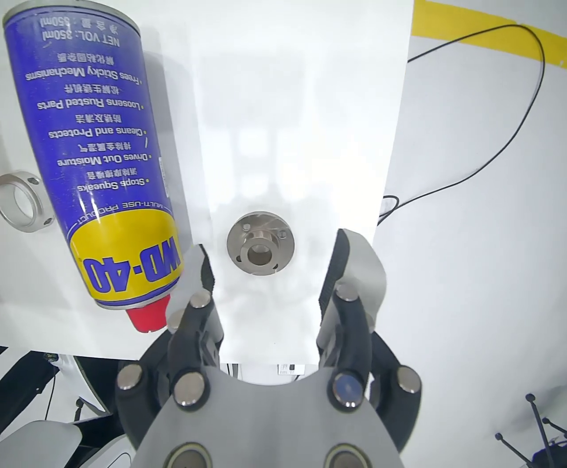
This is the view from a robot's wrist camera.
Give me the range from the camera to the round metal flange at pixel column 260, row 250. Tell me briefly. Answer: Approximately 0.182 meters.
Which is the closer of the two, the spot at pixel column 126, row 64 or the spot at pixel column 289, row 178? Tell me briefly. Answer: The nearer one is the spot at pixel column 126, row 64.
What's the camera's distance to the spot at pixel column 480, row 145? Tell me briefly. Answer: Maybe 0.722 meters.
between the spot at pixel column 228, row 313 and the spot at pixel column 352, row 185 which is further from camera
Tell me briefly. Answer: The spot at pixel column 228, row 313, by depth.
